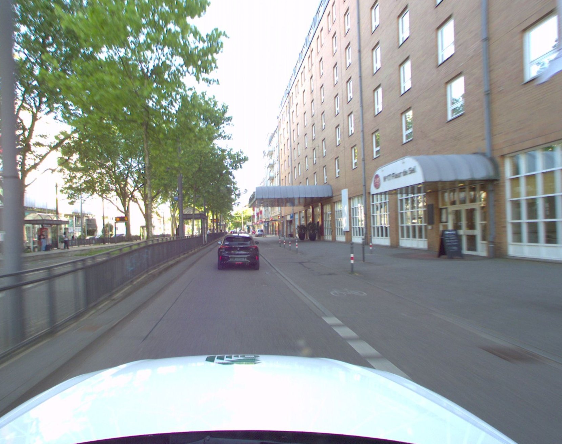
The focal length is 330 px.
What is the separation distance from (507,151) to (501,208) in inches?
81.0

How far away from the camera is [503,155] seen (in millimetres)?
13685

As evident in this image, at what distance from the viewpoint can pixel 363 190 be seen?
25.8 m

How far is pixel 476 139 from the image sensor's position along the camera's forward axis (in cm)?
1476

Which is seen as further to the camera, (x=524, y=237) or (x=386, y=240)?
(x=386, y=240)

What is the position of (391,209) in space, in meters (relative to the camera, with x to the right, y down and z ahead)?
(6.55, -0.75, 21.79)

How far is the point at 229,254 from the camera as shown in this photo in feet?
40.7

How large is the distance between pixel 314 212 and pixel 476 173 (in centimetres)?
2732

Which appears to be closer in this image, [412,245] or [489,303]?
[489,303]

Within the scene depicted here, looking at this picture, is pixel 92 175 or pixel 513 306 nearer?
pixel 513 306

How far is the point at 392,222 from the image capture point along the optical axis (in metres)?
21.8

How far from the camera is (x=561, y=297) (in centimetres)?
702

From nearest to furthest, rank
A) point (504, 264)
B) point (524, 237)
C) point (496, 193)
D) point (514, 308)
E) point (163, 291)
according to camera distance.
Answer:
point (514, 308)
point (163, 291)
point (504, 264)
point (524, 237)
point (496, 193)

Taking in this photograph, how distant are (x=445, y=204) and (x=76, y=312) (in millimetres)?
16985

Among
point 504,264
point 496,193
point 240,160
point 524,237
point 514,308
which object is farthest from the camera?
point 240,160

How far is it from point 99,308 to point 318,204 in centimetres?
3365

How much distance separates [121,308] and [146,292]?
5.15 ft

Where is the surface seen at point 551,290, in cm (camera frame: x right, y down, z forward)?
(528, 138, 756)

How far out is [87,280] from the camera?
5031 mm

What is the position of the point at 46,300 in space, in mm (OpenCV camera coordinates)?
(-3157, 1036, 3946)

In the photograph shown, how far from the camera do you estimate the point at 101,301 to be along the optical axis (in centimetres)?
568

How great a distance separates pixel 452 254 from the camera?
14089mm

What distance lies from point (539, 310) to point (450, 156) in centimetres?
891
